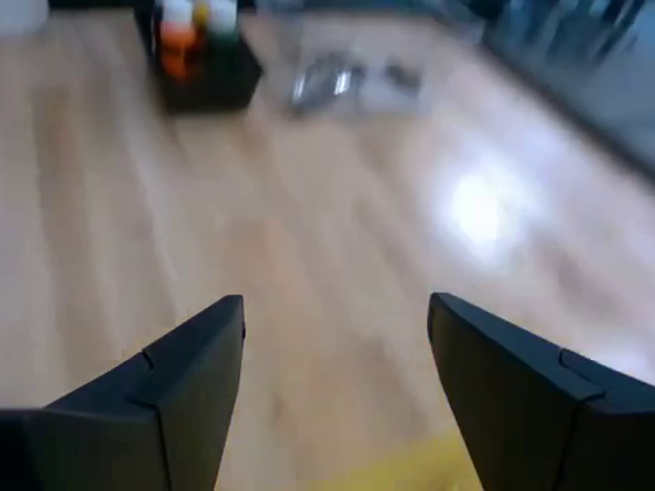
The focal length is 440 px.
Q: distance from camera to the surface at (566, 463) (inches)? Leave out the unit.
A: 2.4
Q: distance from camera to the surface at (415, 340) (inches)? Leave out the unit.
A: 13.0
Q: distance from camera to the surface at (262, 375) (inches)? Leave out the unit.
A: 11.2
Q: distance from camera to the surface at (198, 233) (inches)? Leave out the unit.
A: 13.7
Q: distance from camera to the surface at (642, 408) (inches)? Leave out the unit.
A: 2.3
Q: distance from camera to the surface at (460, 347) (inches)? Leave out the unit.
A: 3.6
